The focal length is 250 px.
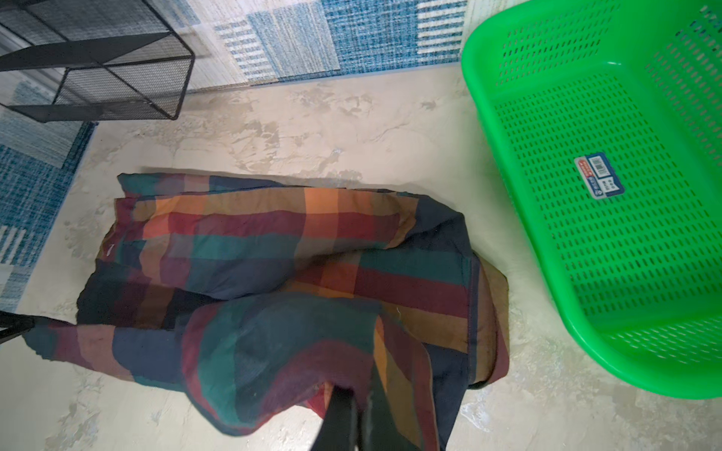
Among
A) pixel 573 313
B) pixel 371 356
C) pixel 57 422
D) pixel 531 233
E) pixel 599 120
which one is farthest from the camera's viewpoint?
pixel 57 422

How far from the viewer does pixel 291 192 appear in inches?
14.76

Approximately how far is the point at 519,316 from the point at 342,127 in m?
0.352

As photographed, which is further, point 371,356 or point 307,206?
point 307,206

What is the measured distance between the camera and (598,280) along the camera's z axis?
27.7 centimetres

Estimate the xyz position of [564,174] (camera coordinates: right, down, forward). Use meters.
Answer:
(0.260, -0.057, 0.317)

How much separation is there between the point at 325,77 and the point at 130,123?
451 mm

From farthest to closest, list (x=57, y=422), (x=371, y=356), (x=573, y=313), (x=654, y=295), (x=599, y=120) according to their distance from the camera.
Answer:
(x=57, y=422) → (x=599, y=120) → (x=654, y=295) → (x=573, y=313) → (x=371, y=356)

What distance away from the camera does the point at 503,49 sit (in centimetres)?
31.9

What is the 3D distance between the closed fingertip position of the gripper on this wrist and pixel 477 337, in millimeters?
227

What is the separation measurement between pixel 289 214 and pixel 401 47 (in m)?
0.322

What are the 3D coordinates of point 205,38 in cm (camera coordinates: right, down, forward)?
(-26.9, -30.6, 45.1)

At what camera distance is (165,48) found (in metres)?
0.440

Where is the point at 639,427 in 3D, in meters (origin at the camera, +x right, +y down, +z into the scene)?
(0.272, 0.184, 0.243)

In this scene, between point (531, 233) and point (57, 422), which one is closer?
point (531, 233)

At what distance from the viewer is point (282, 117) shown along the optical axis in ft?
1.515

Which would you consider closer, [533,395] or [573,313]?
[573,313]

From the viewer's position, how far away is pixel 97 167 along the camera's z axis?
53.9 cm

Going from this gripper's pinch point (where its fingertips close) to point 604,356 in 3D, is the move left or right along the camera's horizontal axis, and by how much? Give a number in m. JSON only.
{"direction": "right", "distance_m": 0.185}

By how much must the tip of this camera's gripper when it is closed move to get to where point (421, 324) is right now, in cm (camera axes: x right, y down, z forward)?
(7.5, 5.9, 19.6)

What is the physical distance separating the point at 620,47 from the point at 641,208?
0.206m

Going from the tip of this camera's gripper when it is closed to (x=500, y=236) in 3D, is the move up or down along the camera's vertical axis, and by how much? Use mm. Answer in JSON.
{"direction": "up", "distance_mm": 34}

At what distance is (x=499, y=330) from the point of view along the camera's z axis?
0.863 ft

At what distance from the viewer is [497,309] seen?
271 millimetres

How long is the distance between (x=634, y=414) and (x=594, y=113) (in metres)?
0.321

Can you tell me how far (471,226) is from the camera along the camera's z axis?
1.088 feet

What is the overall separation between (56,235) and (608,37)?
3.191 feet
